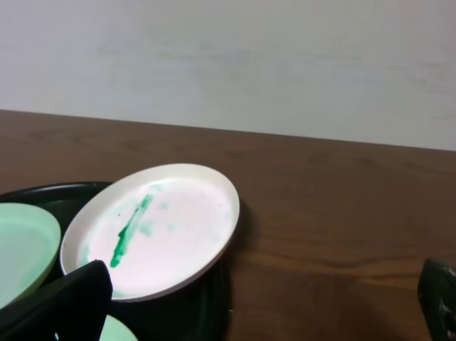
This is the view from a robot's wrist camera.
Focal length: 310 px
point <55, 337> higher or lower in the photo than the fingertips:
lower
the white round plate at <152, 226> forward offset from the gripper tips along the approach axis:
22 centimeters
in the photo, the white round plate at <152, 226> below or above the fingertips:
above
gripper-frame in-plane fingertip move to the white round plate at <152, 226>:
left: 12 centimeters, then down: 13 centimeters
